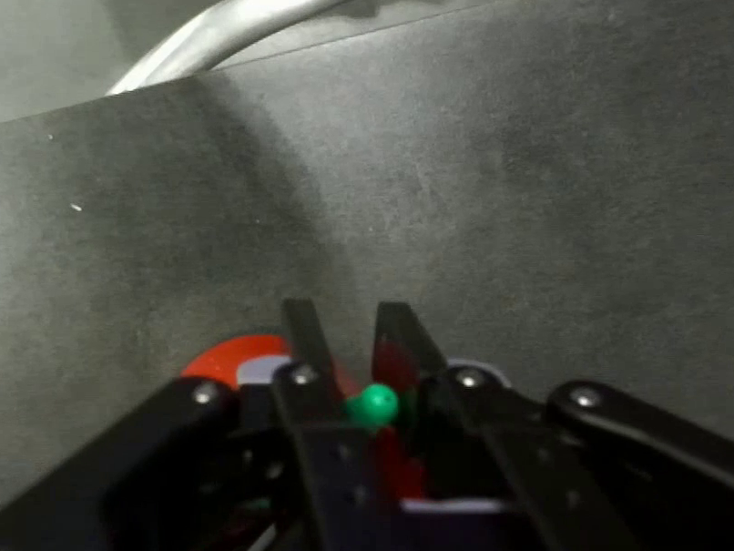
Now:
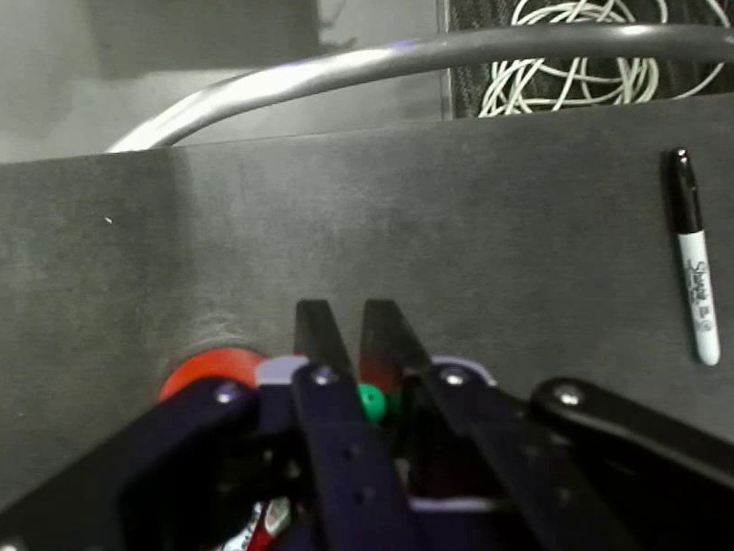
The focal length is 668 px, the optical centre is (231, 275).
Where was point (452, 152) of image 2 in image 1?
[595, 26]
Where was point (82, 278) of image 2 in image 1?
[51, 298]
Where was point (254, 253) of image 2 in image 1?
[301, 228]
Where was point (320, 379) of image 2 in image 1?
on the gripper
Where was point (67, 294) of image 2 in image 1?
[34, 324]
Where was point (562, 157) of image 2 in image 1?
out of view
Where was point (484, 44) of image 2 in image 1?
out of view
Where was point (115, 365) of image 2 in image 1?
[119, 418]
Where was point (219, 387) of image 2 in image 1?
on the gripper
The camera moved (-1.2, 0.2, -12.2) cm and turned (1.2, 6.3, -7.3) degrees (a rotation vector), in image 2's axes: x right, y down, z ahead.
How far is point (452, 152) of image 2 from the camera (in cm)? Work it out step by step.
Same point in image 1: (595, 26)
Lens distortion: small
Without the rotation = (595, 26) rotated by (-1.2, -6.3, 7.3) degrees = (528, 95)
Parallax in x = 528 - 452 = 76 px
Pixels from centre = 528 - 231 = 297 px
Depth = (focal length · move right - pixels from centre · move ahead) / parallax = (668 · (-1.2) - 297 · (-12.2)) / 76 = (-801.6 - (-3623.4)) / 76 = 2821.8 / 76 = 37.1 cm
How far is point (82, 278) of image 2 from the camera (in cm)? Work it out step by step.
Same point in image 1: (51, 298)
Lens distortion: small
Without the rotation = (51, 298) rotated by (-1.2, -6.3, 7.3) degrees = (-33, 284)
Parallax in x = -33 - 82 = -115 px
Pixels from centre = -33 - 231 = -264 px
Depth = (focal length · move right - pixels from centre · move ahead) / parallax = (668 · (-1.2) - (-264) · (-12.2)) / (-115) = (-801.6 - 3220.8) / (-115) = -4022.4 / (-115) = 35.0 cm
